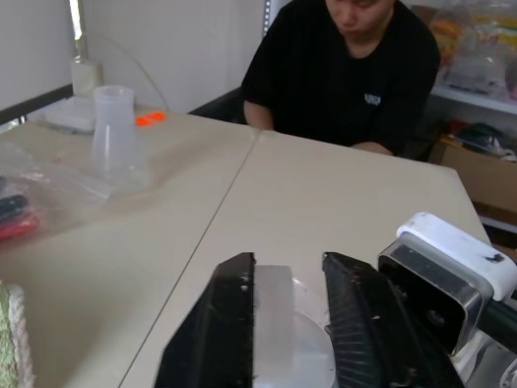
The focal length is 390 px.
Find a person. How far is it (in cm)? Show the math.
Pixel: (348, 65)
Edges: (257, 48), (433, 84)
Span in the image = √((433 - 257)² + (84 - 48)²) = 180 px
True span ≈ 45.6 cm
Depth = focal length × true span / span in the image = 390 × 45.6 / 180 = 98.8 cm
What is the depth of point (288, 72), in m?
0.994
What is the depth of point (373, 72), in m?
0.944
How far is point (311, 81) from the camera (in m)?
0.993
